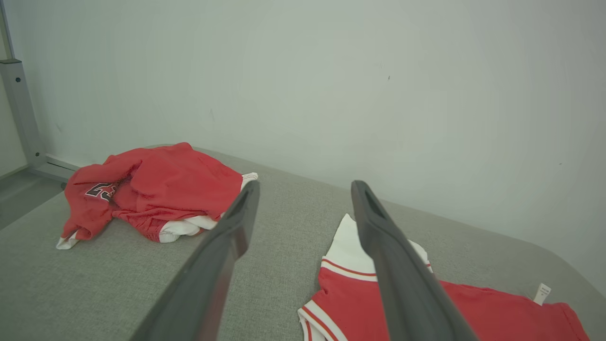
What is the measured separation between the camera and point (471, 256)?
388 millimetres

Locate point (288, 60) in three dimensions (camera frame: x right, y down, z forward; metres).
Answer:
(-0.029, -0.235, 0.525)

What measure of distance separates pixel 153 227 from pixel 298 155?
41.4 cm

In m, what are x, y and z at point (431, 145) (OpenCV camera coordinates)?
(0.335, -0.046, 0.585)

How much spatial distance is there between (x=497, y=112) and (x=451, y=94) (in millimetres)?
131

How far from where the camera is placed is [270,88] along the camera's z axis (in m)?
0.554

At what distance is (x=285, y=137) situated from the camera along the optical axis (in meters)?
0.603

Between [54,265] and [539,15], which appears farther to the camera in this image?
[539,15]

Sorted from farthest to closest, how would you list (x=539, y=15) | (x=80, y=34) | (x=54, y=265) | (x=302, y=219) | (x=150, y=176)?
(x=80, y=34) → (x=539, y=15) → (x=302, y=219) → (x=150, y=176) → (x=54, y=265)

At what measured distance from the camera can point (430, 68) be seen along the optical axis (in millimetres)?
512

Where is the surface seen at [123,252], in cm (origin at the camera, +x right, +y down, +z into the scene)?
(-18.5, 9.4, 23.3)

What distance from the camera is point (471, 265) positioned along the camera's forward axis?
36.5cm

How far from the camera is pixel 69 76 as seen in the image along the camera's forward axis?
572 mm

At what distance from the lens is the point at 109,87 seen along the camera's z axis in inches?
22.75

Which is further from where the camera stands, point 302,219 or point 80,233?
point 302,219

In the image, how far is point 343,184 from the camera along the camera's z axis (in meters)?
0.648

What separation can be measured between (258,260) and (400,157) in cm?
48.0

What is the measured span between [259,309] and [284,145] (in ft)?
1.429

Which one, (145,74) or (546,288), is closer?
(546,288)

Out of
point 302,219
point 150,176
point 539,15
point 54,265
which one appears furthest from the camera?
point 539,15

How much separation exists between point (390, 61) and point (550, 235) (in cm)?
76.3

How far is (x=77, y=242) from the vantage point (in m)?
0.231

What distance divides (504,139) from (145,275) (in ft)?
2.542
